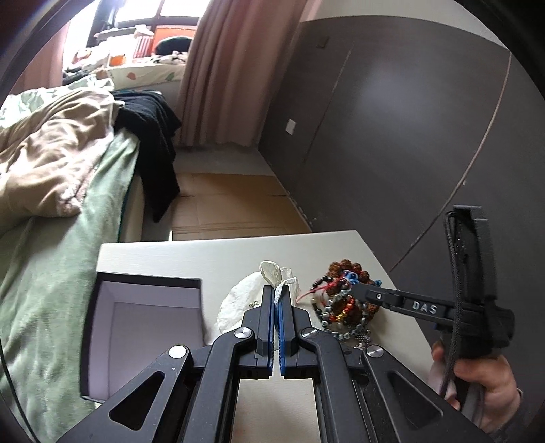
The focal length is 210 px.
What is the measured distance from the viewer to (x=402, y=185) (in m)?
0.604

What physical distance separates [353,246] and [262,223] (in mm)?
697

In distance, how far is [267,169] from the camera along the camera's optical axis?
1449mm

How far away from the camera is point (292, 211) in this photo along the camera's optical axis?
1.166m

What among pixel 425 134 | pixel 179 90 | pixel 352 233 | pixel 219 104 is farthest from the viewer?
pixel 219 104

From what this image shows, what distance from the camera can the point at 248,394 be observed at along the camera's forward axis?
15.8 centimetres

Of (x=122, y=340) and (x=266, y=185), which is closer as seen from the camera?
(x=122, y=340)

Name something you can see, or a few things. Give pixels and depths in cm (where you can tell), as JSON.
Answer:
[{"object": "black garment", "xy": [153, 143], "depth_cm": 59.7}, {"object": "white crumpled pouch", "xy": [252, 300]}, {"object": "open black box", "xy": [143, 327], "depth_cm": 16.6}, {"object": "dark wardrobe wall", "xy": [409, 119], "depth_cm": 52.8}, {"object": "floor", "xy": [221, 161], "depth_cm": 135.9}]

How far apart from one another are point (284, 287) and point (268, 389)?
0.425 feet

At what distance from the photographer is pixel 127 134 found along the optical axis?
46.1 cm

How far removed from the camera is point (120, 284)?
0.151m

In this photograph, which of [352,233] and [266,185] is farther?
[266,185]

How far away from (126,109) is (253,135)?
44.94 inches

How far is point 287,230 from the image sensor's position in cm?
103.7

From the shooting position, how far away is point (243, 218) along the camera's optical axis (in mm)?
1011

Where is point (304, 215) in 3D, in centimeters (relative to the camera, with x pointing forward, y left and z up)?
(114.6, -16.5, 11.7)

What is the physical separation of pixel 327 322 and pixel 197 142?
4.890 feet

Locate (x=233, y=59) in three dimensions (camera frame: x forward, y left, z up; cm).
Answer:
(98.3, 26.4, 115.2)
